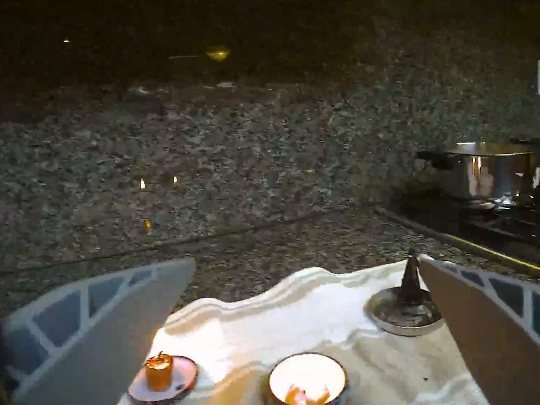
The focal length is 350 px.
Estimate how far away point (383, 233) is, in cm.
61.8
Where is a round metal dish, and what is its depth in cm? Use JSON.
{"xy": [406, 320], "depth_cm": 35.2}
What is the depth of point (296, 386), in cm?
24.3
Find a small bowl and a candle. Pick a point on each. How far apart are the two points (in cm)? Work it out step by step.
Small bowl: pixel (314, 372), depth ~ 25.7 cm
Candle: pixel (157, 367), depth ~ 26.7 cm
Difference in the image plane ~ 12.8 cm
Depth difference = 26.7 - 25.7 = 1.0 cm
Straight-line distance = sqrt(difference in the image plane**2 + depth difference**2) = sqrt(12.8**2 + 1.0**2) = 12.8 cm
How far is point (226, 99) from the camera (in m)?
0.633
